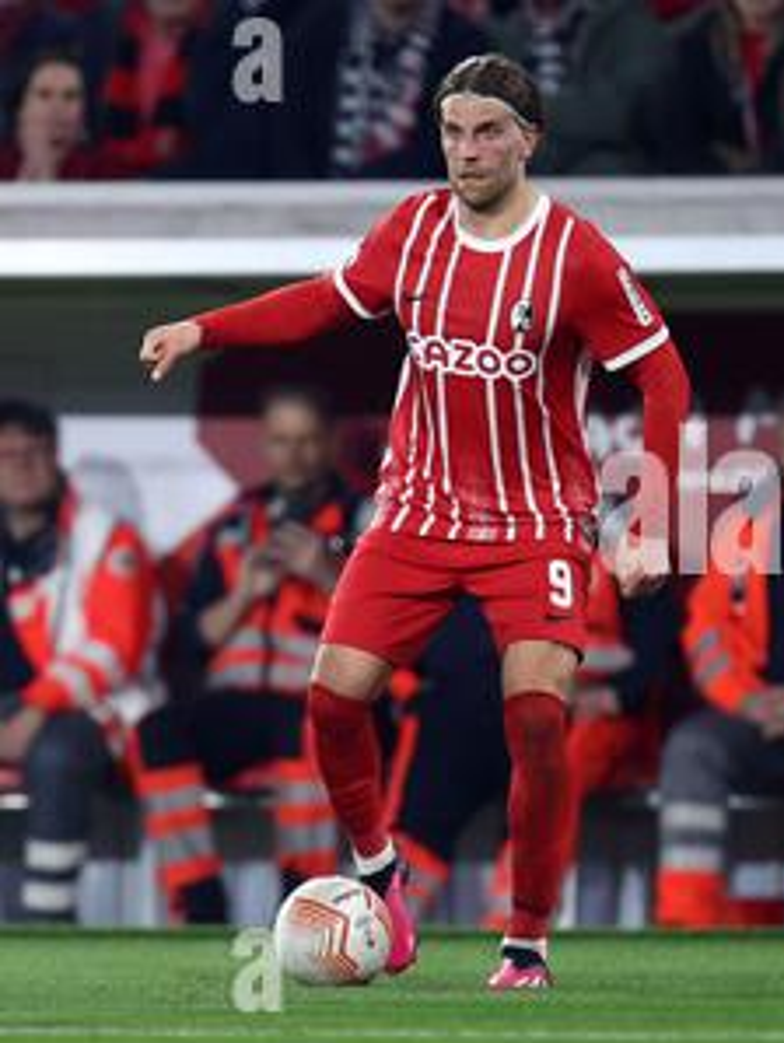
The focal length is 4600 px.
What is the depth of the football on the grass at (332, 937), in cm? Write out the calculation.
Opposite edges: (271, 931), (390, 932)
Actual size ≈ 26.4 cm
Size in the image = sqrt((390 - 271)^2 + (932 - 931)^2) = 119 px
Distance = focal length * actual size / size in the image = 4600 * 26.4 / 119 = 1020.5 cm
